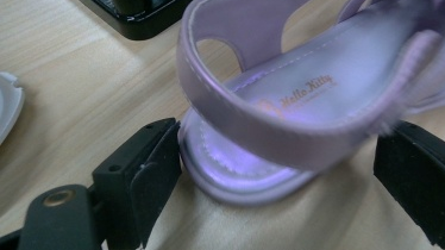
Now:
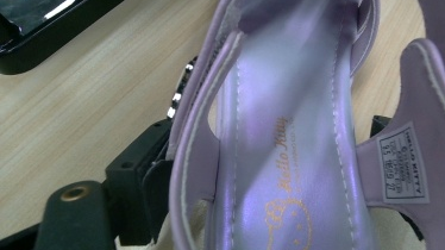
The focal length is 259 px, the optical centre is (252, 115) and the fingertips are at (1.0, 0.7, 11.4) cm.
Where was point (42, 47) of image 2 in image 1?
[164, 19]
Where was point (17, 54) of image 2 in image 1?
[146, 22]
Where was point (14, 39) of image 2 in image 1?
[146, 11]
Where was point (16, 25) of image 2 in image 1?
out of view
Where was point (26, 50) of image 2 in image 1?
[154, 20]
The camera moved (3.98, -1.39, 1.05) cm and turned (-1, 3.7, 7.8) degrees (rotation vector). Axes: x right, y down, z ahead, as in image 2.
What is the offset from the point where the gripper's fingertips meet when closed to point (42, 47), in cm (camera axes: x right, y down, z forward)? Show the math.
In image 1: (164, 19)
Lens distortion: small
With the camera's turn undone = (164, 19) rotated by (1, -3.7, -7.8) degrees = (131, 26)
Parallax in x = 131 - 42 = 89 px
Pixels from centre = 131 - 252 = -121 px
Depth = (focal length * move right - pixels from centre * move ahead) / parallax = (259 * 3.98 - (-121) * 1.05) / 89 = (1030.82 - (-127.05)) / 89 = 1157.87 / 89 = 13.0 cm
Right of the camera ~ -10.7 cm
Down from the camera ~ -3.5 cm
From the fingertips = (right, down, depth) - fingertips = (-10.7, -3.5, 13.0) - (1.0, 0.7, 11.4) = (-11.7, -4.2, 1.6) cm
Between the fingers? no
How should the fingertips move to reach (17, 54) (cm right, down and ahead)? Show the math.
In image 1: (146, 22)
Lens distortion: small
With the camera's turn undone = (146, 22) rotated by (1, -3.7, -7.8) degrees = (113, 31)
Parallax in x = 113 - 17 = 96 px
Pixels from centre = 113 - 252 = -139 px
Depth = (focal length * move right - pixels from centre * move ahead) / parallax = (259 * 3.98 - (-139) * 1.05) / 96 = (1030.82 - (-145.95)) / 96 = 1176.77 / 96 = 12.3 cm
Right of the camera ~ -11.3 cm
Down from the camera ~ -3.0 cm
From the fingertips = (right, down, depth) - fingertips = (-11.3, -3.0, 12.3) - (1.0, 0.7, 11.4) = (-12.3, -3.7, 0.9) cm
Between the fingers? no
